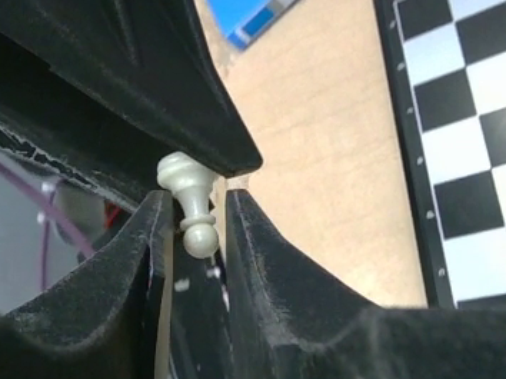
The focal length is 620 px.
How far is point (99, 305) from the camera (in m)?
0.078
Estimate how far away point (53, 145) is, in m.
0.147
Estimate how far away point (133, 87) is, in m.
0.137
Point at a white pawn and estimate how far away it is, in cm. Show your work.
Location: (182, 176)
Edges: (186, 154), (189, 253)
Size in pixels = √((189 - 186)² + (253 - 154)²) = 99 px
Actual size ≈ 2.4 cm
Depth = focal length · actual size / size in pixels = 620 · 2.4 / 99 = 15.0 cm
